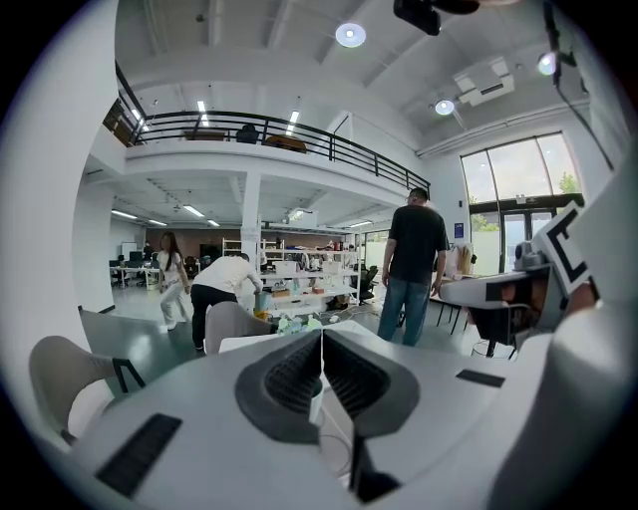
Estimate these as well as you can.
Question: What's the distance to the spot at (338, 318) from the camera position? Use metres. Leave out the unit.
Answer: 2.504

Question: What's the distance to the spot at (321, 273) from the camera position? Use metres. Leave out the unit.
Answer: 2.798

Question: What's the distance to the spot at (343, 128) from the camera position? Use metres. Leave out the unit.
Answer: 3.497

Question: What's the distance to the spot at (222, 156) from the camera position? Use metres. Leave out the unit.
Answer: 1.860

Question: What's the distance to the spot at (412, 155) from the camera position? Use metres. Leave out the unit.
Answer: 4.080

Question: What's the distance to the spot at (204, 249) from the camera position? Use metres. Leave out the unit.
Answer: 5.439

